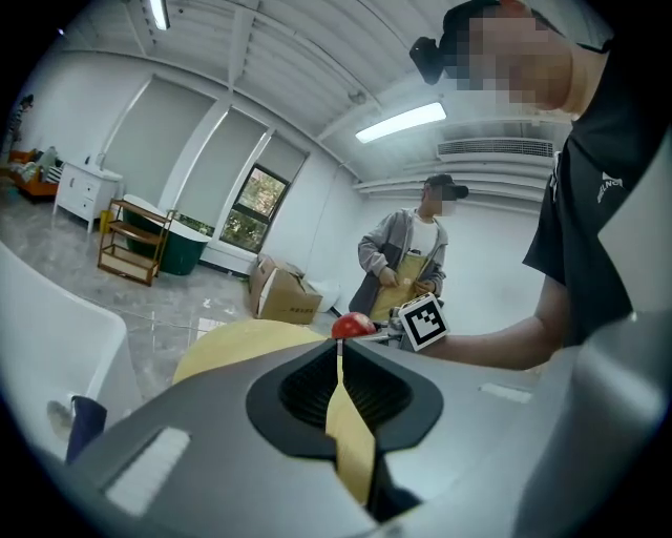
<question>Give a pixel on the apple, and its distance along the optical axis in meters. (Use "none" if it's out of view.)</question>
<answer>[353, 326], 0.26m</answer>
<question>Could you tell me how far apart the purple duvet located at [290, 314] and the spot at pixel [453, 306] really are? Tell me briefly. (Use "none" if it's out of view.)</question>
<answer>none</answer>
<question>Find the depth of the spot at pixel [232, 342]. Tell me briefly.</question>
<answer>The camera is 0.37m from the spot at pixel [232, 342].</answer>
